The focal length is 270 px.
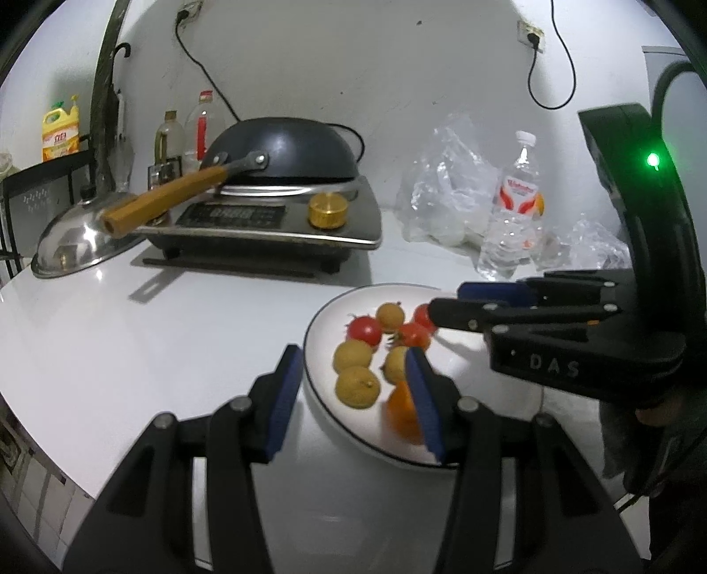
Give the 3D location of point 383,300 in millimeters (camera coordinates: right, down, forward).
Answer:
(29, 13, 241)

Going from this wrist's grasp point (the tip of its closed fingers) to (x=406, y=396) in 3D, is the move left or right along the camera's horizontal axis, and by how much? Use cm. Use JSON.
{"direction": "right", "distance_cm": 3.0}

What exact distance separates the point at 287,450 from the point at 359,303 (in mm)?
133

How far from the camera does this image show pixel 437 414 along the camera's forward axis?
0.074 meters

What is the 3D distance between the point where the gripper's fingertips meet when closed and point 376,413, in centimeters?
5.4

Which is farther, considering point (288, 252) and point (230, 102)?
point (230, 102)

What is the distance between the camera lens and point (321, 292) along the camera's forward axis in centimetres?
28.6

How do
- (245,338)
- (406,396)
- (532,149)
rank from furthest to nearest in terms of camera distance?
(532,149) > (245,338) > (406,396)

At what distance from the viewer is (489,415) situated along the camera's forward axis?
68mm

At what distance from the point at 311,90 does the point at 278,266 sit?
508mm

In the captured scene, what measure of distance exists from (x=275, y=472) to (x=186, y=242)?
269mm

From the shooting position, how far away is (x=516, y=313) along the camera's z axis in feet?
0.338

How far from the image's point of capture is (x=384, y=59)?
48.8 centimetres

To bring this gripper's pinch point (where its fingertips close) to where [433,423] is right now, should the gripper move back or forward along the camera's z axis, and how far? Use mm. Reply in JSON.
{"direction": "back", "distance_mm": 56}

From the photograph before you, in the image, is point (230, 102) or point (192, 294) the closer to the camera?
point (192, 294)

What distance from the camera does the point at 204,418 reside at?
7.2 cm

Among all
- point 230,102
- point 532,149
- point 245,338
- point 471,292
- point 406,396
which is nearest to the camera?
point 406,396

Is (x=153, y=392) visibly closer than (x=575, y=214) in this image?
Yes

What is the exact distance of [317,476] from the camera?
0.120m

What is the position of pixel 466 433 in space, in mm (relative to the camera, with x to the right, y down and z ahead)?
(34, 43, 65)

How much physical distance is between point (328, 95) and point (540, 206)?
58.7 centimetres

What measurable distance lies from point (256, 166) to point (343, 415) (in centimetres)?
33.2

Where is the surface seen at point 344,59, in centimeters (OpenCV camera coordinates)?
(-1.5, -55.2, 49.2)

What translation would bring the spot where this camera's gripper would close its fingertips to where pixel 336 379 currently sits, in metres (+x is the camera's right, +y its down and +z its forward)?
(-0.009, 0.026, 0.037)

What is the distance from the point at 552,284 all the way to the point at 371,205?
238mm

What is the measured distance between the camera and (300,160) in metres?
0.363

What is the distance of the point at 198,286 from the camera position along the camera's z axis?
10.46 inches
